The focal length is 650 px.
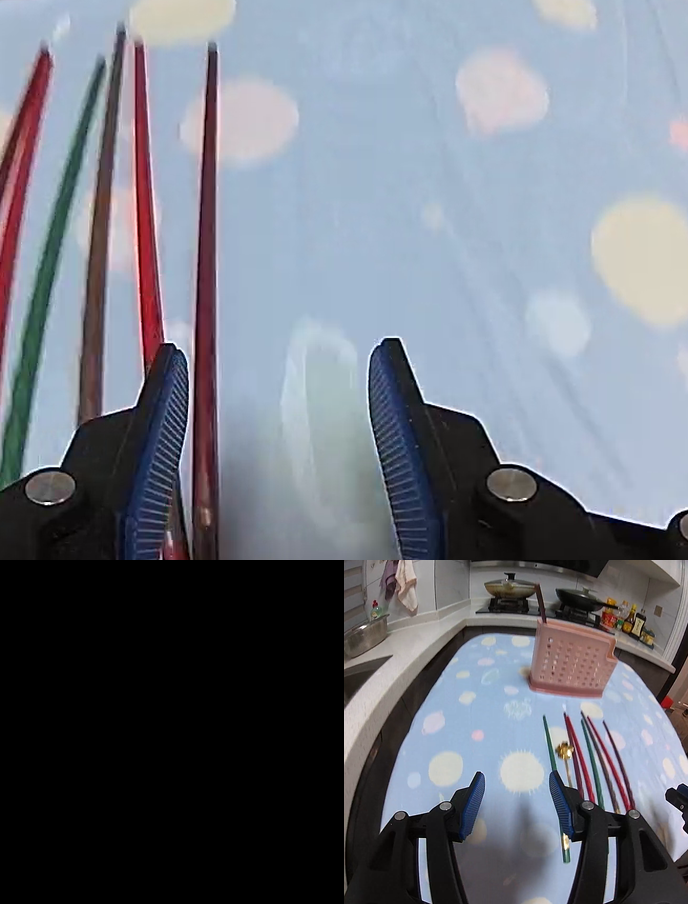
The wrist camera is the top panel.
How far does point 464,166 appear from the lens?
0.809 feet

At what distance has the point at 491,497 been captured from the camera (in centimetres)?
8.0

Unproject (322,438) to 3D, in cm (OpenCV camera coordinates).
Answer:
(-0.6, 4.9, 19.7)

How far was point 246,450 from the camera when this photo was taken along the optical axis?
19.5 cm

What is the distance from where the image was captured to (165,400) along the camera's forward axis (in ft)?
0.342

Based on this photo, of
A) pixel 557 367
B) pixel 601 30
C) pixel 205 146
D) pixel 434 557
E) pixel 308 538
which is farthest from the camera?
pixel 601 30

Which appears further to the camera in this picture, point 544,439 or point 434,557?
point 544,439

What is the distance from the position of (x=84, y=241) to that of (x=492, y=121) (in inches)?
6.64

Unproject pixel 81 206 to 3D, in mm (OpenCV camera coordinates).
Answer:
(-101, -27, 237)

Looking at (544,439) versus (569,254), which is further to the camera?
(569,254)

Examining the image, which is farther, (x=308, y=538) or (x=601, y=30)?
(x=601, y=30)

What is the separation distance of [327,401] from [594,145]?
0.152 metres

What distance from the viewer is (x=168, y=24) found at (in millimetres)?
289

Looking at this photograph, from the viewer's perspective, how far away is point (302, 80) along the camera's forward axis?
10.59 inches

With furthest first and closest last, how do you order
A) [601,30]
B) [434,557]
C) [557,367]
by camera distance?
[601,30], [557,367], [434,557]

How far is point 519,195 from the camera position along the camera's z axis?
0.241 meters

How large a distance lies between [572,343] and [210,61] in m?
0.191

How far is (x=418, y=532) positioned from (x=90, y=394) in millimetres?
149

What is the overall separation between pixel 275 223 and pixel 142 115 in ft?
0.263

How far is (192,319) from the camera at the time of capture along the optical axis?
0.707 feet

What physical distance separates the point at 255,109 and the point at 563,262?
5.41 inches

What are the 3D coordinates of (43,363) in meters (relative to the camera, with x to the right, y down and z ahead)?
(-0.102, 0.031, 0.206)

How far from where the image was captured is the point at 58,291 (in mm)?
219
